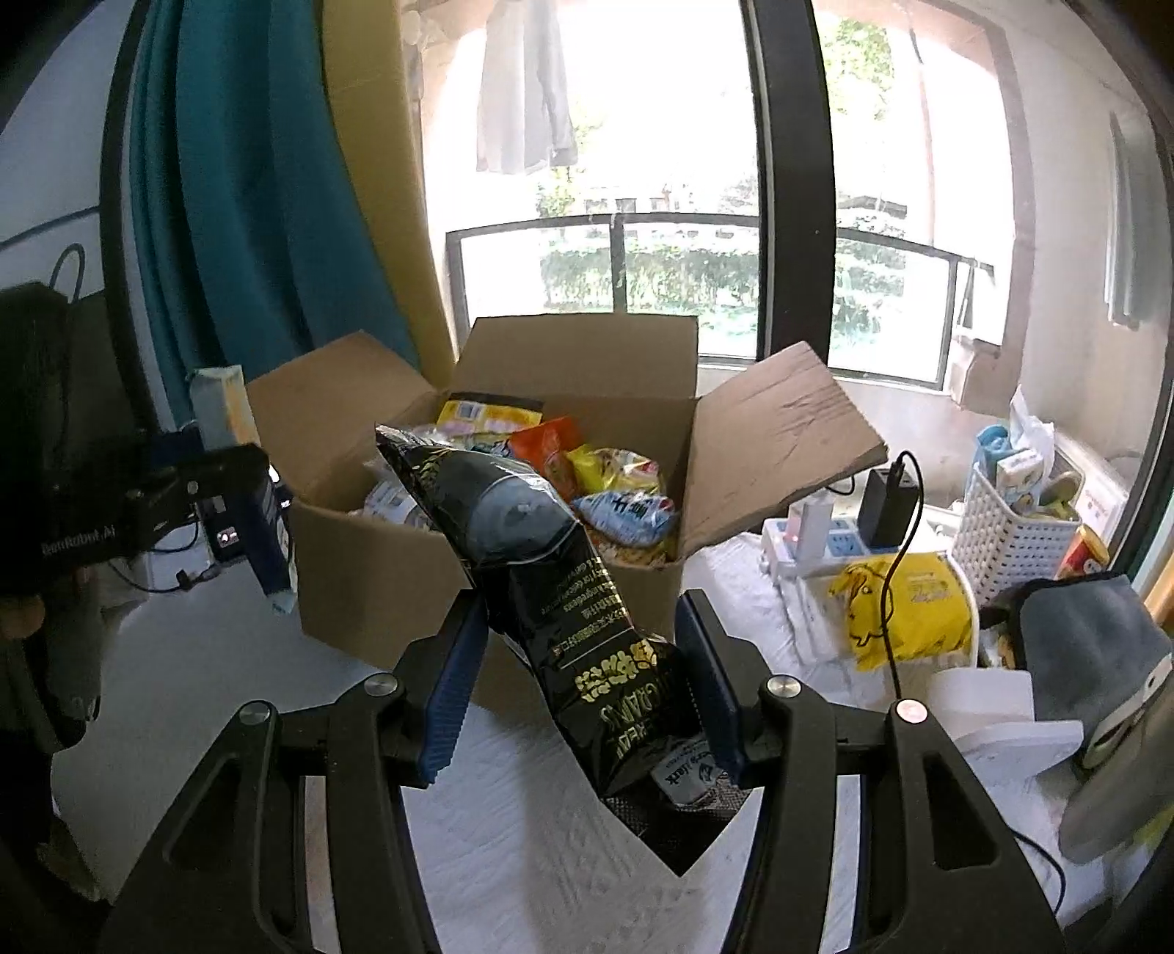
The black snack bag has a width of 28mm.
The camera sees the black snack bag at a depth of 106mm.
